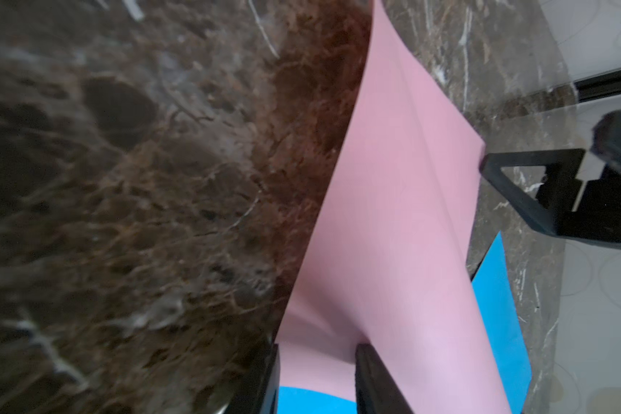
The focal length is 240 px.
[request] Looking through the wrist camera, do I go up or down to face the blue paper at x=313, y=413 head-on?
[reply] down
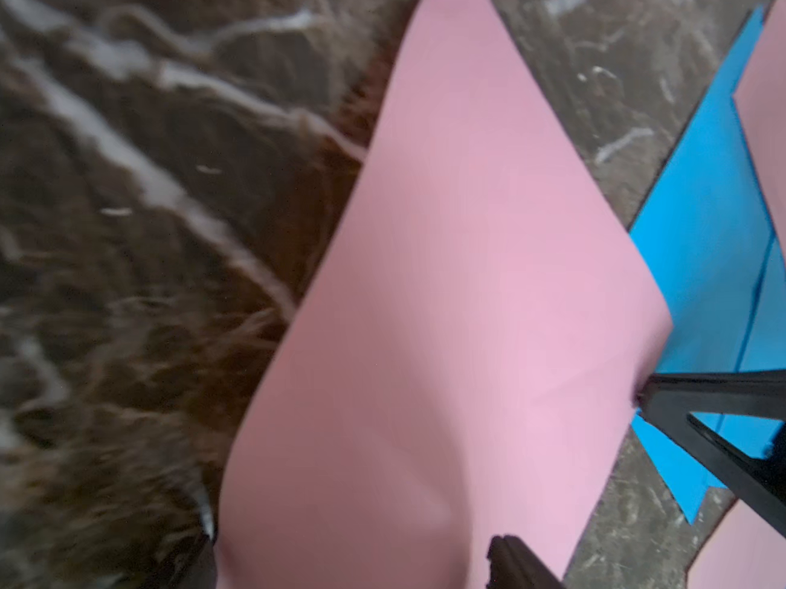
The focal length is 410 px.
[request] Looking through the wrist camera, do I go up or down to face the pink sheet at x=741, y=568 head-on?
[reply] down
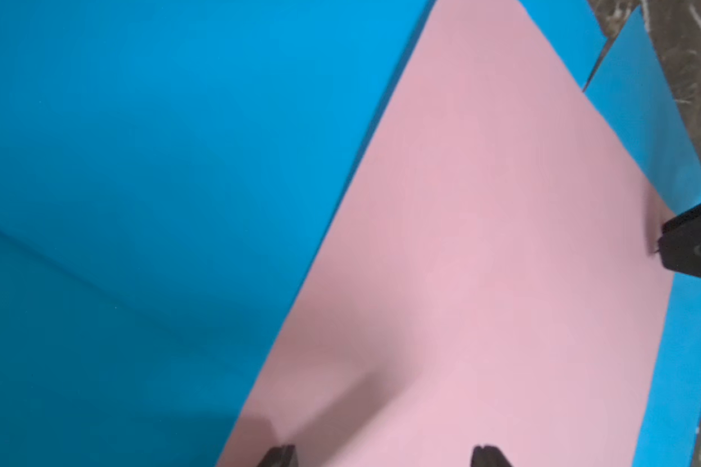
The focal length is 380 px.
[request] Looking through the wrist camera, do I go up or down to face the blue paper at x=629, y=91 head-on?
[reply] up
